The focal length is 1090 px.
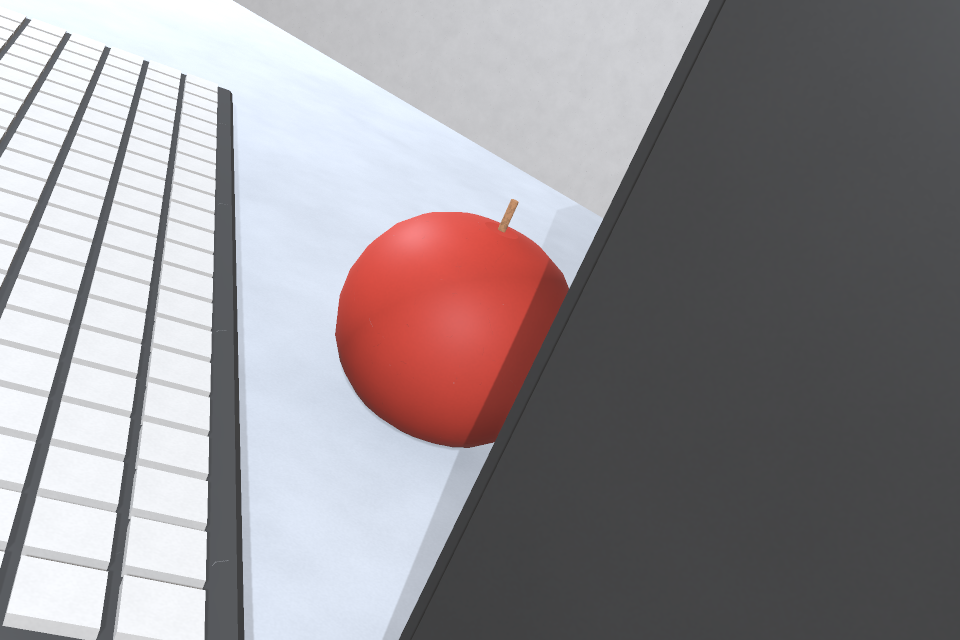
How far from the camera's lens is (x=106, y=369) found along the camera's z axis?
0.277 m

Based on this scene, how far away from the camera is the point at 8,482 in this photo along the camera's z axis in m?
0.222

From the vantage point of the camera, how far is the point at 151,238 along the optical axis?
0.358m

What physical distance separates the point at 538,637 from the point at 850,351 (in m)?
0.063

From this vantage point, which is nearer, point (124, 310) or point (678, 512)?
point (678, 512)

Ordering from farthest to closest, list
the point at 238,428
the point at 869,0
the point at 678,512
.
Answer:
the point at 238,428 → the point at 678,512 → the point at 869,0

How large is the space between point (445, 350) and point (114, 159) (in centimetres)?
17.5

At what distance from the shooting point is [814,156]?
0.444 ft

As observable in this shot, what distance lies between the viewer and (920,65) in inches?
5.08

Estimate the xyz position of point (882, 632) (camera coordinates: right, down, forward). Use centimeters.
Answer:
(5.2, 4.1, 14.3)

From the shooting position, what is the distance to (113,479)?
23.7cm

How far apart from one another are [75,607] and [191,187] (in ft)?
0.797

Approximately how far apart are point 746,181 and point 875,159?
1.6cm

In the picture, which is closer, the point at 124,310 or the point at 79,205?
the point at 124,310

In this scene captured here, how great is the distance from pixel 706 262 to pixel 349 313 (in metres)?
0.195

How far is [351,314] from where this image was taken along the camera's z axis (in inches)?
12.78

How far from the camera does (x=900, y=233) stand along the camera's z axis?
133 mm

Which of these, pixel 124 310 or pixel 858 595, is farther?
pixel 124 310

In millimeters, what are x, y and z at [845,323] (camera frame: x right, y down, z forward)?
(46, 0, 138)

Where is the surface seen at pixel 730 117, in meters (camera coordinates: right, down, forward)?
(0.032, -0.026, 0.139)

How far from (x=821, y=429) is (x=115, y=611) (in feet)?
0.448

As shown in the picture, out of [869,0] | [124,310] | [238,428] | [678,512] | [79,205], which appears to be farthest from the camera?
[79,205]

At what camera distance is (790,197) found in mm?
137
